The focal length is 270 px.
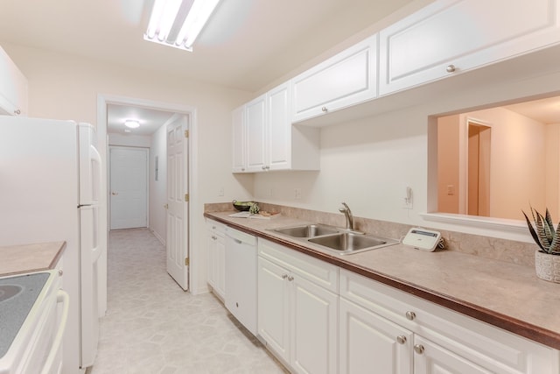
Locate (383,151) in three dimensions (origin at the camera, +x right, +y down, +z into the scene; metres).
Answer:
(0.74, -0.25, 1.91)

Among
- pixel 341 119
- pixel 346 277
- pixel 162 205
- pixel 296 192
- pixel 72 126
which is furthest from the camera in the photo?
pixel 162 205

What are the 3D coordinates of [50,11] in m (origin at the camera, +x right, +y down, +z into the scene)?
(-1.58, -1.20, 1.84)

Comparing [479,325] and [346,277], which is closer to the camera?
[479,325]

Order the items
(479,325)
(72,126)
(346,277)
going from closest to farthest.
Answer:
(479,325)
(346,277)
(72,126)

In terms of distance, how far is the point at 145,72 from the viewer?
2838 millimetres

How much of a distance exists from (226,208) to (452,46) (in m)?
2.71

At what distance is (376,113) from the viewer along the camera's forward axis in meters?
1.93

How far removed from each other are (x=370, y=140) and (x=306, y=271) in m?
1.08

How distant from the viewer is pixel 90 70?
8.45 ft

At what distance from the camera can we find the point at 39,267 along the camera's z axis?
123 cm

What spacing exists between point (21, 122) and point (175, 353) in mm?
1848

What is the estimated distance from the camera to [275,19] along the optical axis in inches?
75.6

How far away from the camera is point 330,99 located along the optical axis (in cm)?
188

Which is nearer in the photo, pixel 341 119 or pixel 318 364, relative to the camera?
pixel 318 364

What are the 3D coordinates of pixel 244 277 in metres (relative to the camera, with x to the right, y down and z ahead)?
(-0.30, 0.75, 2.24)

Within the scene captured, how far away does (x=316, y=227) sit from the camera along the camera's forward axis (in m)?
2.33

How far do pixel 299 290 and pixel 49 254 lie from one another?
1.38m

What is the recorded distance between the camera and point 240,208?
3.18 metres

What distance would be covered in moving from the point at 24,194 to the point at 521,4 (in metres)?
2.57

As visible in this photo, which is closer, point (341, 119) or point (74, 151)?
point (74, 151)

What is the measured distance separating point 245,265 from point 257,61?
6.28 feet

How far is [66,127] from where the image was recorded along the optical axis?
5.42 feet
